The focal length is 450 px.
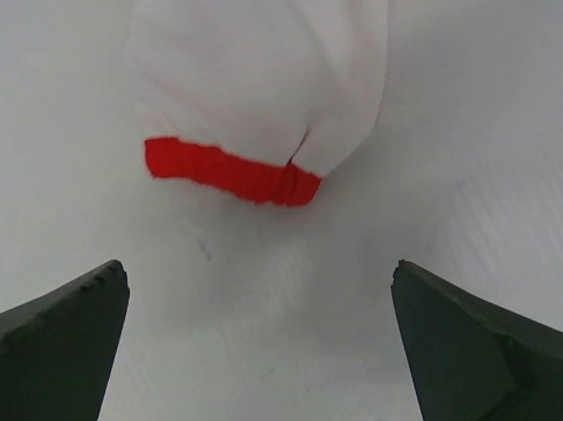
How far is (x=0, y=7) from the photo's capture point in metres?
0.24

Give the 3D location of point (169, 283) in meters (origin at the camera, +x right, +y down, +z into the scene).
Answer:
(-0.057, 0.038, 0.228)

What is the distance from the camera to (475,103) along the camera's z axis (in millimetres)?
197

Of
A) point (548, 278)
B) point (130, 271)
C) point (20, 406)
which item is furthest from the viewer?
point (130, 271)

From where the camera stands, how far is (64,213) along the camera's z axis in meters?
0.24

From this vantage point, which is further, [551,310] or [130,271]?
[130,271]

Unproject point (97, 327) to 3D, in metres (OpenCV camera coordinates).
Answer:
(-0.050, 0.032, 0.120)

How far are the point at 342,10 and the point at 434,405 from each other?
167mm

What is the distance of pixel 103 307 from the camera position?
12.4 cm

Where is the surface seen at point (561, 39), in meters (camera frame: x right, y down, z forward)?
(0.115, -0.070, 0.190)

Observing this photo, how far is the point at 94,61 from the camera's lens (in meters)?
0.23

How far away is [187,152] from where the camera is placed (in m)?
0.21

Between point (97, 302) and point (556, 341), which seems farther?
point (97, 302)

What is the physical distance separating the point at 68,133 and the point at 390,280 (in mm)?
182

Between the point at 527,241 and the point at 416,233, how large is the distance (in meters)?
0.05

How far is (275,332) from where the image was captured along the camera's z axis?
0.22 m

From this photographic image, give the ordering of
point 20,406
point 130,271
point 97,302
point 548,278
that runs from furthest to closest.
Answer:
point 130,271 > point 548,278 > point 97,302 > point 20,406

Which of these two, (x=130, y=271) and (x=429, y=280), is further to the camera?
(x=130, y=271)

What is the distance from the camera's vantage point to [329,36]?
207 millimetres

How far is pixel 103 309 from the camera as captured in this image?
0.408 feet

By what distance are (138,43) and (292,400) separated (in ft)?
0.63

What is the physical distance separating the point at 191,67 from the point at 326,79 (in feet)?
0.21
